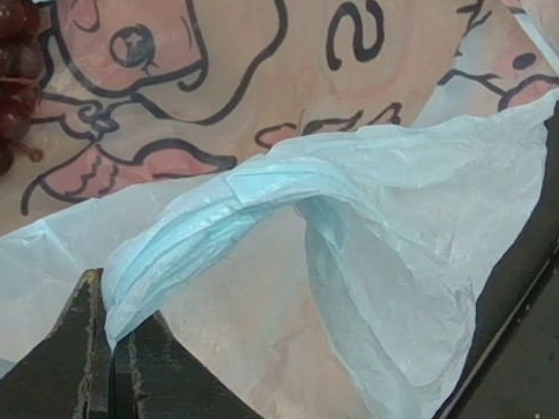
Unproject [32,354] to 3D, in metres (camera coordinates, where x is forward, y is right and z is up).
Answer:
(0.100, -0.034, -0.020)

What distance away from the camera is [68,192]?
367 millimetres

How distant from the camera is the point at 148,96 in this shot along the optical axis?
1.232 feet

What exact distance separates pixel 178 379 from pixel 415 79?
30.7cm

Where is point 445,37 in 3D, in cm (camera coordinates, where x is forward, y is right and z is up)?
(38.3, 7.7, 8.3)

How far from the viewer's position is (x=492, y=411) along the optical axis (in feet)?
1.175

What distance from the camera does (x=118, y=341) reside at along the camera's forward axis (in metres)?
0.110

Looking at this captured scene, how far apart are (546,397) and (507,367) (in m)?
0.020

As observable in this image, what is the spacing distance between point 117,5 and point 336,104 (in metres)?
0.124

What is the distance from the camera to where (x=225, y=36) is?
38.1cm

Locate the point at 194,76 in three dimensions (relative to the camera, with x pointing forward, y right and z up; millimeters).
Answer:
(377, -44, 67)

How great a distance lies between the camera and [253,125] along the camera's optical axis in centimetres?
37.5

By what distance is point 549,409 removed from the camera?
35.8 cm

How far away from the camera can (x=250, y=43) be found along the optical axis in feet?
1.252

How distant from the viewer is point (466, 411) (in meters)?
0.359
